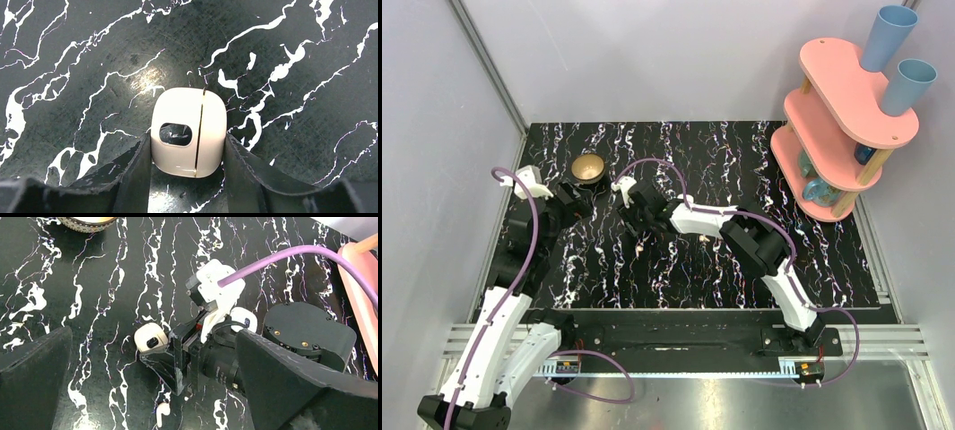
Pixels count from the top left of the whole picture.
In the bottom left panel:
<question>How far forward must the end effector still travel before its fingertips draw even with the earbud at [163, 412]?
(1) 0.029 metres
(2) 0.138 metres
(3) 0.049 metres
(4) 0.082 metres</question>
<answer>3</answer>
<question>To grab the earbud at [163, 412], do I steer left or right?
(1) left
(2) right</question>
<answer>2</answer>
